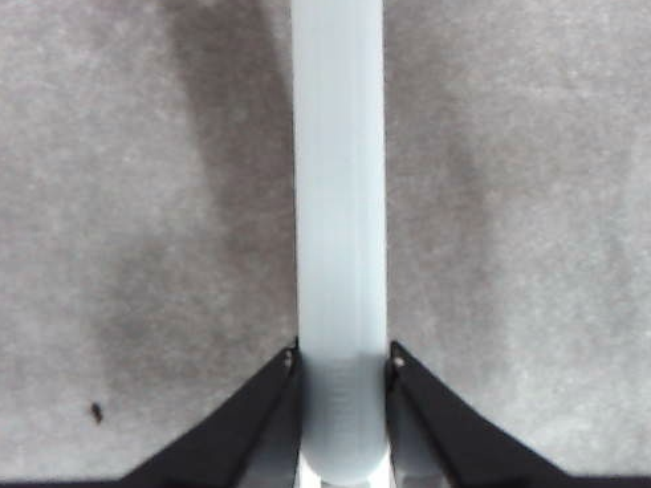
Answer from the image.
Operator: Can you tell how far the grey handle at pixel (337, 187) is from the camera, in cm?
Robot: 11.5 cm
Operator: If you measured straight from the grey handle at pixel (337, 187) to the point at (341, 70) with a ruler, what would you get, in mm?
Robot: 22 mm
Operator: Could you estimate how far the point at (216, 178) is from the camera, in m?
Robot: 0.173 m
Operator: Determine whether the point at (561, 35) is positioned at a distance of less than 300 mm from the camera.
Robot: yes
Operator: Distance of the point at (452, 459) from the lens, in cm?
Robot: 8.3 cm
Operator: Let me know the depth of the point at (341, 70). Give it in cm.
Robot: 11.3 cm
